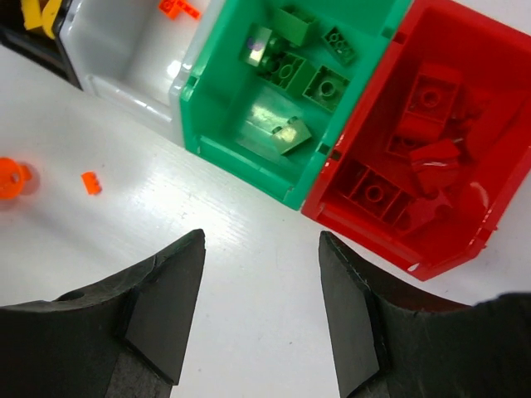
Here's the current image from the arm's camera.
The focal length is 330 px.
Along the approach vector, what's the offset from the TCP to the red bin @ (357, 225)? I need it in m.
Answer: roughly 0.071 m
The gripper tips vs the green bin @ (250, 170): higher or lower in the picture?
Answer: lower
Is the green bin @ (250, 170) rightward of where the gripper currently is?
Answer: nope
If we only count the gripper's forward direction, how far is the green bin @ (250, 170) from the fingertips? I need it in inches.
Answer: roughly 4.6 in
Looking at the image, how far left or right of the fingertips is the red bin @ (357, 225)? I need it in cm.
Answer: 7.4 cm to the right
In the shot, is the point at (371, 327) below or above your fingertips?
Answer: below
